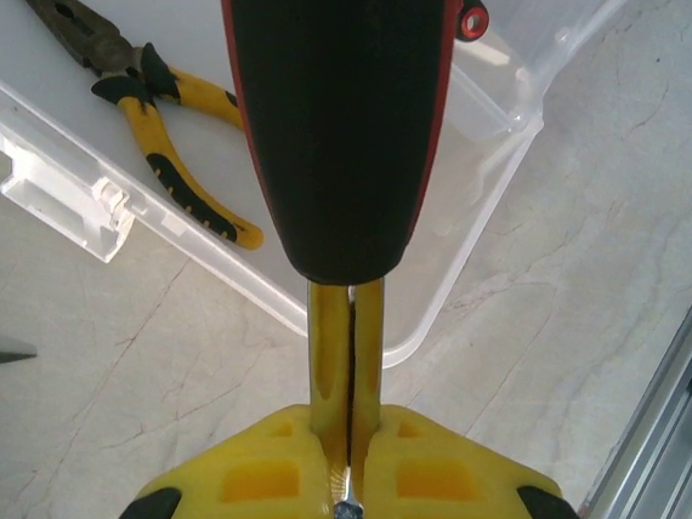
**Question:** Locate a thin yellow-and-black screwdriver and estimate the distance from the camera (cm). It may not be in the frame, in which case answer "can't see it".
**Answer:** can't see it

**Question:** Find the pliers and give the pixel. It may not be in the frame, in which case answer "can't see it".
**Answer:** column 156, row 121

